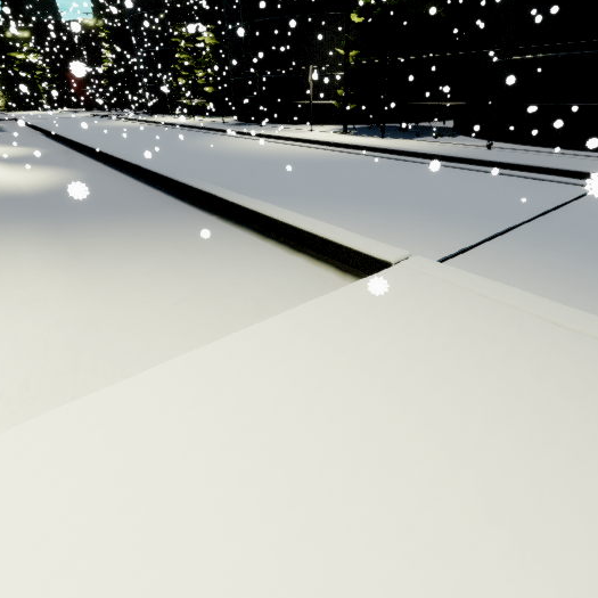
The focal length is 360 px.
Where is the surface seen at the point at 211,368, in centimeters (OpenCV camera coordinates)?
(-62, 50, 264)

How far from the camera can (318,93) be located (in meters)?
23.8

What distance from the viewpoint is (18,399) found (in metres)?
2.87

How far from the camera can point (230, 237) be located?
644 cm

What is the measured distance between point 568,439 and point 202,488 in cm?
200

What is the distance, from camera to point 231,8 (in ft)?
82.7

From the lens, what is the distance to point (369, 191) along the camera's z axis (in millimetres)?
8275

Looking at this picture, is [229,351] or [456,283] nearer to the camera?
[229,351]

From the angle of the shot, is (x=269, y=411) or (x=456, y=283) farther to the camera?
(x=456, y=283)

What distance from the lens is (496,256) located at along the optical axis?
15.9 feet

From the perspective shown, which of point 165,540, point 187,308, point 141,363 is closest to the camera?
point 165,540

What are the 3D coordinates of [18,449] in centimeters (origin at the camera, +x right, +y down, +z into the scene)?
(-155, 83, 210)

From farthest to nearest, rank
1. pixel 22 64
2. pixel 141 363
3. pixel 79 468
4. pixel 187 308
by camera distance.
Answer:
pixel 22 64 > pixel 187 308 > pixel 141 363 > pixel 79 468

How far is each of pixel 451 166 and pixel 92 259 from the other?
974 cm

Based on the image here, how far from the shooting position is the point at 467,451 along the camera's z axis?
1.94m

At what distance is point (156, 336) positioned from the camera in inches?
149

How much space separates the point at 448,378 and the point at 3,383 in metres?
3.35

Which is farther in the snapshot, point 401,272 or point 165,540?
point 401,272

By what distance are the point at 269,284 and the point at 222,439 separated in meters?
2.88

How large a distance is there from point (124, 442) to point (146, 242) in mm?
4845

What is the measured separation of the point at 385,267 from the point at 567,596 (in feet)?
10.7

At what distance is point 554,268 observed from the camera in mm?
4471

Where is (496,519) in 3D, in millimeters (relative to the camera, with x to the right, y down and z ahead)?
(900, 1006, 1630)
